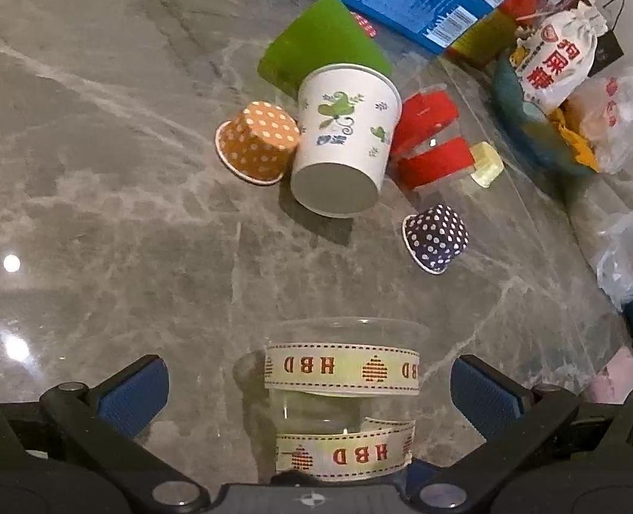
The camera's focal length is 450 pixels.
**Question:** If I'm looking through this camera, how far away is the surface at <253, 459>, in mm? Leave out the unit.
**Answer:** 180

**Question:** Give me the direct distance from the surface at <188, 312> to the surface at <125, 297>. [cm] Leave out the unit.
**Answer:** 2.9

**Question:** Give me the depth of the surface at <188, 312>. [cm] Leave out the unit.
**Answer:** 19.4

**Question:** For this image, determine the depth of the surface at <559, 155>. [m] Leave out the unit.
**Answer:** 0.565

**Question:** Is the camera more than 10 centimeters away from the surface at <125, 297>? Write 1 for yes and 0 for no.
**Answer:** 1

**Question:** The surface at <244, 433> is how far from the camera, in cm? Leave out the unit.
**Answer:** 18.3

